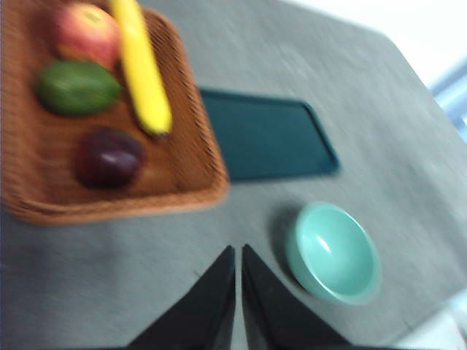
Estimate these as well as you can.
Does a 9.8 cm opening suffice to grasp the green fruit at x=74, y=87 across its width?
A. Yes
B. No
A
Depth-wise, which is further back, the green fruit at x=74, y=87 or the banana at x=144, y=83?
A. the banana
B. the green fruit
A
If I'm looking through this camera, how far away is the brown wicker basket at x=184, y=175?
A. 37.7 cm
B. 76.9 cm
A
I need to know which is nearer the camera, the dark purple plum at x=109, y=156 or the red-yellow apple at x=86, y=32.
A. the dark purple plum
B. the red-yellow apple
A
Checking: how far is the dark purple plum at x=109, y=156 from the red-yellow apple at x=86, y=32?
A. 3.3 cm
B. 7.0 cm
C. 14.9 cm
C
